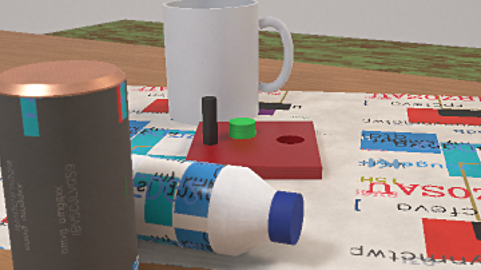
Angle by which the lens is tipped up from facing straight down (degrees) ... 72°
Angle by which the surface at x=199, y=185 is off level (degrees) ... 38°
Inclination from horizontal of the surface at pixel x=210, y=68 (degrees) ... 89°
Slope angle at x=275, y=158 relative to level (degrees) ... 0°
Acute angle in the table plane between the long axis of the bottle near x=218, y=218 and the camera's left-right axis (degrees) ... 20°
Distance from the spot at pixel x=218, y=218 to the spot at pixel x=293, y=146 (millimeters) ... 196mm
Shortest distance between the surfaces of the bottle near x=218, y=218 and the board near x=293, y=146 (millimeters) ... 72mm
